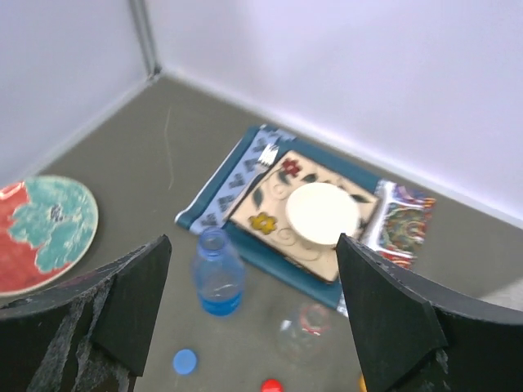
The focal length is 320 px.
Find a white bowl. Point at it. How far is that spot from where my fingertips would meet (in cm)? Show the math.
Where the fingertips would meet: pixel (253, 242), depth: about 14.9 cm
White bowl: pixel (322, 211), depth: about 52.4 cm
Forward = object depth - fingertip depth = 52.4 - 14.9 = 37.5 cm
Right of the fingertips: about 10.3 cm
Down from the fingertips: about 0.1 cm
Total distance = sqrt(forward^2 + right^2 + down^2) = sqrt(37.5^2 + 10.3^2 + 0.1^2) = 38.9 cm
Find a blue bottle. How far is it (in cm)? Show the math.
Pixel: (218, 269)
Edges: (193, 279), (243, 264)
Apparent size = sqrt((243 - 193)^2 + (279 - 264)^2) = 52 px
Actual size: about 6.1 cm
Depth = focal length * actual size / apparent size = 320 * 6.1 / 52 = 37.5 cm
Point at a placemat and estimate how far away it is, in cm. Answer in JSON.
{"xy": [395, 232], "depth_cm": 58.7}
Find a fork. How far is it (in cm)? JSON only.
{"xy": [265, 161], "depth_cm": 65.6}
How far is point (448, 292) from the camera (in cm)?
8.6
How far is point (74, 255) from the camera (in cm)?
50.8
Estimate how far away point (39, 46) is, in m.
0.585
